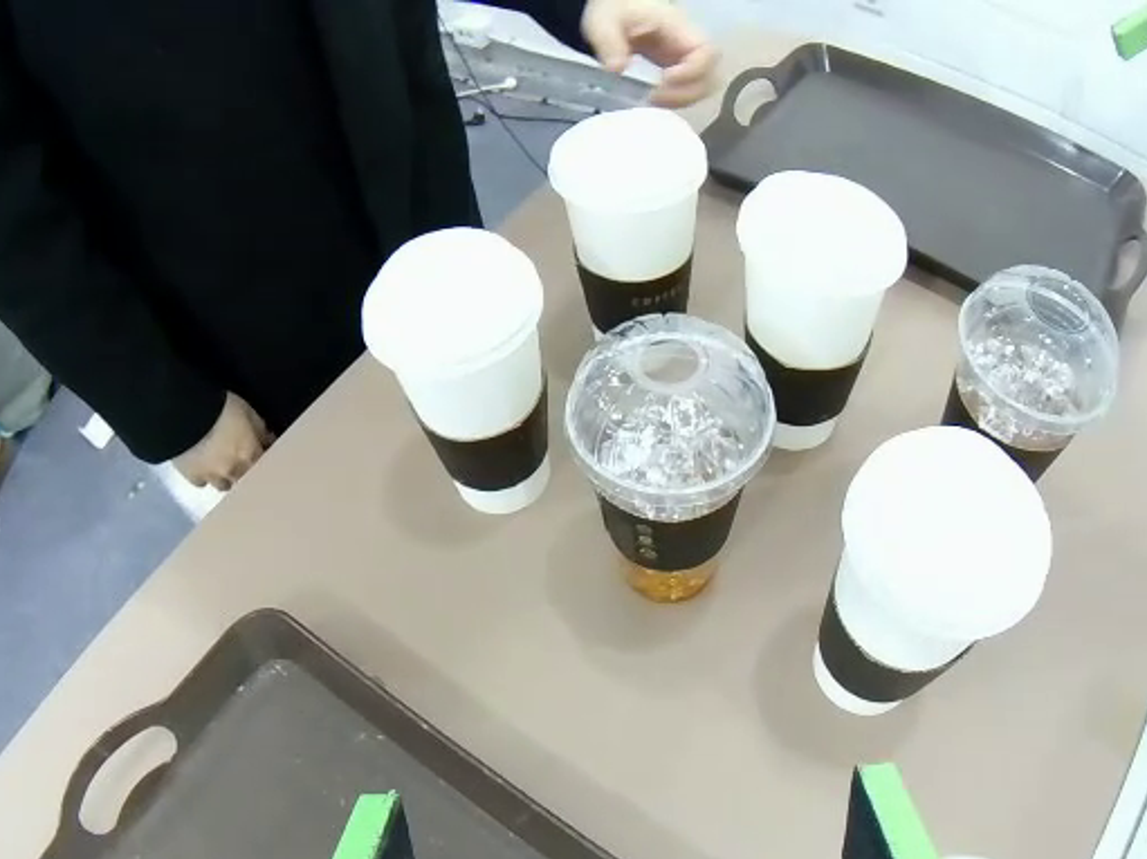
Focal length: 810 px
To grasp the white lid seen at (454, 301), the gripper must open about 9.1 centimeters.
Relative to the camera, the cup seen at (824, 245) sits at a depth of 35.7 centimeters.
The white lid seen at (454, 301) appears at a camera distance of 37.5 centimeters.
